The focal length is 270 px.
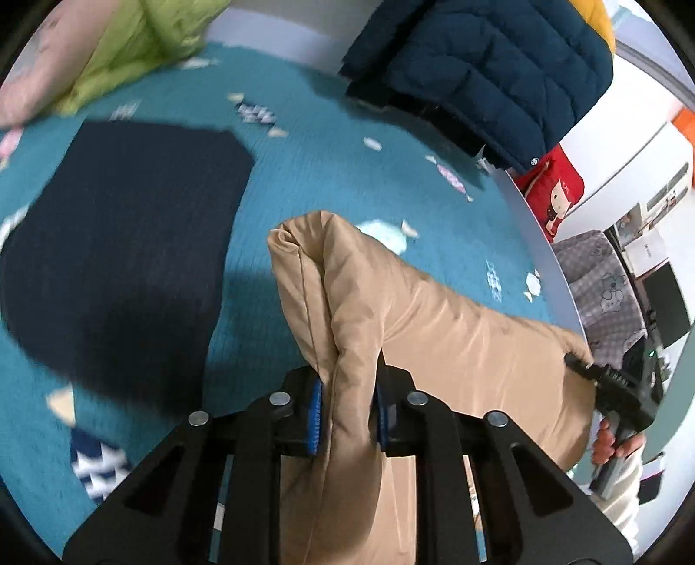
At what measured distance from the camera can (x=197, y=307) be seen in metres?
0.170

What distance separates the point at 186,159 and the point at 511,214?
923 millimetres

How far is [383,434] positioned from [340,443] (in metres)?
0.019

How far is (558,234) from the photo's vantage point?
3.544 ft

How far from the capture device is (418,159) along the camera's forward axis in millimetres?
610

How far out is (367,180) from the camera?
17.43 inches

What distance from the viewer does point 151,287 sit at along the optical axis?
6.13 inches

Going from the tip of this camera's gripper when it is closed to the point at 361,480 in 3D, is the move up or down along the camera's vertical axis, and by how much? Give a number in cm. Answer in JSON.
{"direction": "down", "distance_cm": 3.1}

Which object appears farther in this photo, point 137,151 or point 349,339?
point 137,151

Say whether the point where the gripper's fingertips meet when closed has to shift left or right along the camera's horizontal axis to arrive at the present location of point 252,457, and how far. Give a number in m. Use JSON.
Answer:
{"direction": "left", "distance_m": 0.022}

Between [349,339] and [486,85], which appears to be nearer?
[349,339]

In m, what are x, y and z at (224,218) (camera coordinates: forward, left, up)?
(0.220, 0.112, 0.056)

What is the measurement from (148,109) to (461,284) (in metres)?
0.625

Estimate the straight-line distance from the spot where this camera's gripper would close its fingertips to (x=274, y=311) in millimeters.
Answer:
138

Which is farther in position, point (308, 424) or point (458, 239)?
point (458, 239)

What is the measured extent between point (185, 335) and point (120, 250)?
0.307 ft

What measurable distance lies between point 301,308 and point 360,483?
0.230 feet

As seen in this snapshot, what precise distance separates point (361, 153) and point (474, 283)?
327 millimetres

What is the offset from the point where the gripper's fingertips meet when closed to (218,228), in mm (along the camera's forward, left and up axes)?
(80, 112, 80)

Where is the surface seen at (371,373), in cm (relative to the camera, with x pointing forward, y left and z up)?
(8.8, -0.8, -3.2)

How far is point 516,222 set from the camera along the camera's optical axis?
0.754 meters

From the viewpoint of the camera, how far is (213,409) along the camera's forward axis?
17.9 cm

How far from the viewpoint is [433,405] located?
71 millimetres

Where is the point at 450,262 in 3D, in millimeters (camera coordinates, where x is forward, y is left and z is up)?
(441, -179, 32)

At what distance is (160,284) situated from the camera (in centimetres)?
16.1

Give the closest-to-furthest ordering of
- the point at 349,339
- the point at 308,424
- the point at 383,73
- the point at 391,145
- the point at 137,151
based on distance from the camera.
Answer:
the point at 308,424 < the point at 349,339 < the point at 137,151 < the point at 383,73 < the point at 391,145

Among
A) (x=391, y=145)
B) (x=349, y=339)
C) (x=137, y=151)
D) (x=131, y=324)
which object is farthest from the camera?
(x=391, y=145)
